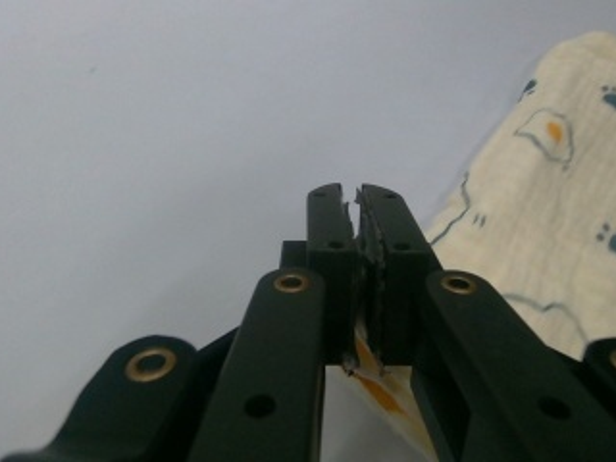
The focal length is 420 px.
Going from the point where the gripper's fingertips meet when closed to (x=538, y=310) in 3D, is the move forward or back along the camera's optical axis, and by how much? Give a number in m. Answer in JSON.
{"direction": "forward", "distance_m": 0.027}

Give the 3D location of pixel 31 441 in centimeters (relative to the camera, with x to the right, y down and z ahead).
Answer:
(-8.2, 6.3, 12.7)

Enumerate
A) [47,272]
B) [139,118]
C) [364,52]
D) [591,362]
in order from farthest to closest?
[364,52] > [139,118] > [47,272] > [591,362]

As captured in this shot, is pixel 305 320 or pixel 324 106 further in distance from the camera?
pixel 324 106

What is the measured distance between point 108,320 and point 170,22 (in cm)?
18.8

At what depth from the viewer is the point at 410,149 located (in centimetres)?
19.6

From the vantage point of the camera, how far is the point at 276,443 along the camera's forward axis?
0.05 m

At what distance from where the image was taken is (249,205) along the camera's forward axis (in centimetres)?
17.7

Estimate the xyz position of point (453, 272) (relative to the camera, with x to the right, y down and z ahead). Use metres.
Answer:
(0.028, 0.008, 0.078)

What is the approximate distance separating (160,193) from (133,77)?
83 mm

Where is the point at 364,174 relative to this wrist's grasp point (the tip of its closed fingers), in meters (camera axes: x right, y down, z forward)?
(0.012, -0.028, 0.076)

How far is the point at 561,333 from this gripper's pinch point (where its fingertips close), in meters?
0.08

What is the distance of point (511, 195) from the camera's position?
6.49 inches

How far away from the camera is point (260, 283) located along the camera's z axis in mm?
78

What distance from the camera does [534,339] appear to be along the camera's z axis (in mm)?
61

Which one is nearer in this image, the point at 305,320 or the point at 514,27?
the point at 305,320

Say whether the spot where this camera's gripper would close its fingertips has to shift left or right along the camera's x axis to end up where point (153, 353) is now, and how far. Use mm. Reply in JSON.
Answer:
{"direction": "left", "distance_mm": 38}

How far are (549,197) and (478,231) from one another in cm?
4.0

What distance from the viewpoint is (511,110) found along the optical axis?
20.7cm

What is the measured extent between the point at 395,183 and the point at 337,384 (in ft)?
0.30

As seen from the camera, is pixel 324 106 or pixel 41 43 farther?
pixel 41 43

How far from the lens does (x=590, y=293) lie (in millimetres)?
149

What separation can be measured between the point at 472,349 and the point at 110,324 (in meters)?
0.13

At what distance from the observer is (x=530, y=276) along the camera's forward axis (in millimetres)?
149

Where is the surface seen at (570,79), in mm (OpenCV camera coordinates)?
(132, -76, 204)

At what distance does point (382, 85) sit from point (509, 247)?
11.3cm

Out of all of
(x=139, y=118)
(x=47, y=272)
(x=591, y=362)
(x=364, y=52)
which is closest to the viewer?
(x=591, y=362)
